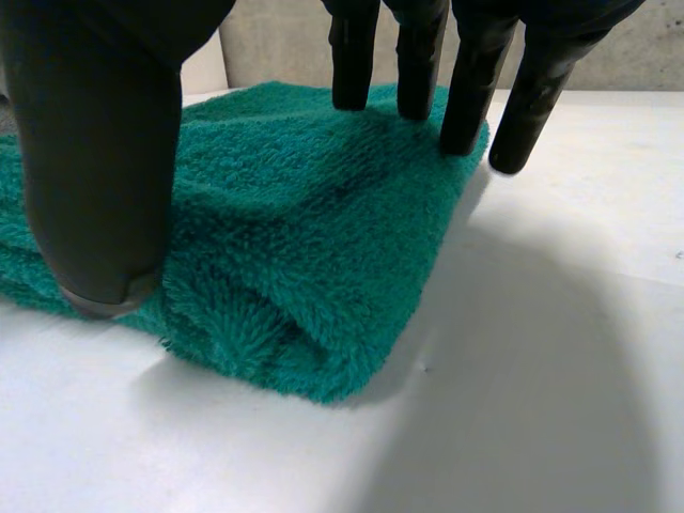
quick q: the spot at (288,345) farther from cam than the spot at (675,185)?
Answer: No
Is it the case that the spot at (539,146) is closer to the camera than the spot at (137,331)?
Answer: No
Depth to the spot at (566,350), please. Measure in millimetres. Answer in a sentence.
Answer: From the look of it, the spot at (566,350) is 116 mm from the camera.
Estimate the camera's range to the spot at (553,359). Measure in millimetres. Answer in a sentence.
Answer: From the look of it, the spot at (553,359) is 113 mm from the camera.
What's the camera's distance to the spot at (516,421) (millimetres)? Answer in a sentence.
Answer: The z-distance from the camera to the spot at (516,421) is 96 mm.
